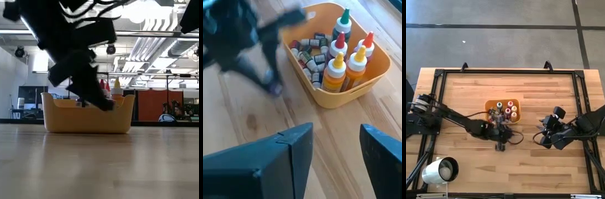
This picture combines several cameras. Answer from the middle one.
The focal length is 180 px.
Horizontally, the tray seen at x=376, y=69 is offset from the gripper to the right.
Only counting the approach direction, the tray seen at x=376, y=69 is forward of the fingertip plane by 238 mm.
